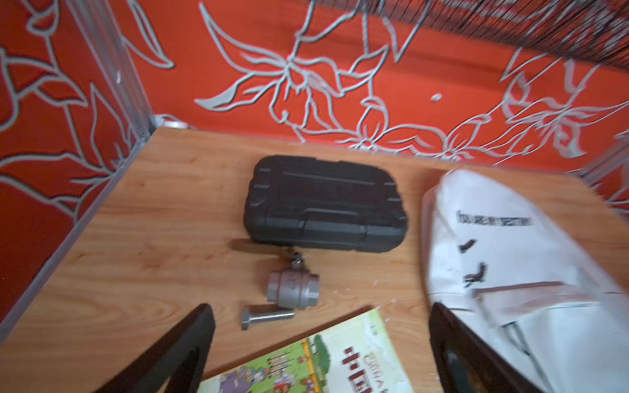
> Is the bolt at (285, 313) within a radius of 4 in around the gripper fingertips?
no
> How much lateral travel brings the tool tip in line with the cover at (346, 359)? Report lengths in inches. Reply in plain English.
About 1.3 in right, I think.
> Tell me whether the hand should shift up or down, as the wrist camera sees it, to point at the cover at (346, 359). Reply in plain English.
In the picture, down.
